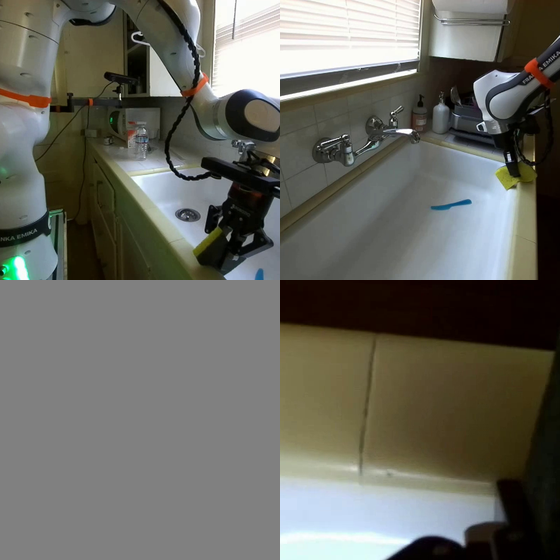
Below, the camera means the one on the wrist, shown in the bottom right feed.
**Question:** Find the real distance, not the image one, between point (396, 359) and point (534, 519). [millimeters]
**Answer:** 78 mm

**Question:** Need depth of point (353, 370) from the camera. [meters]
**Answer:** 0.181 m

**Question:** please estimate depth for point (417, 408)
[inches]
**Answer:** 7.0 in

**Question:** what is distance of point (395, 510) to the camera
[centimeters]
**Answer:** 20.1 cm

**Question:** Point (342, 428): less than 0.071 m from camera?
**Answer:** nope

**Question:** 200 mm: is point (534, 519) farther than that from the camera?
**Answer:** nope

